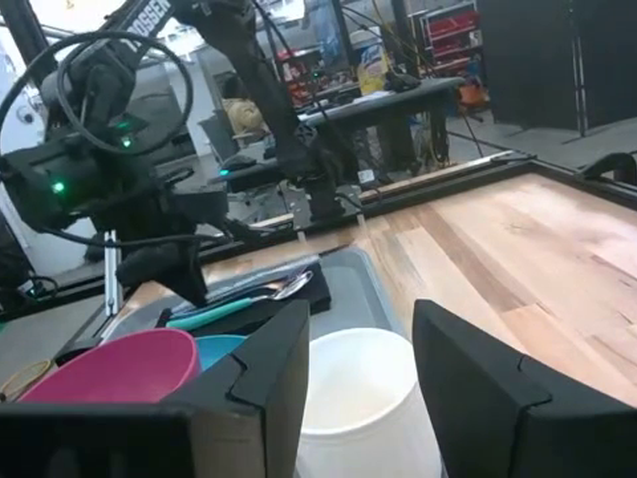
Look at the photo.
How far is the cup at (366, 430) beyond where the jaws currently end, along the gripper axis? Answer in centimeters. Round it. 7cm
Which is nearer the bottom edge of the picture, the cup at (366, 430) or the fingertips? The cup at (366, 430)
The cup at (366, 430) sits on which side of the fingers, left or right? Right
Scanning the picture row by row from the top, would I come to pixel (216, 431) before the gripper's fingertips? No
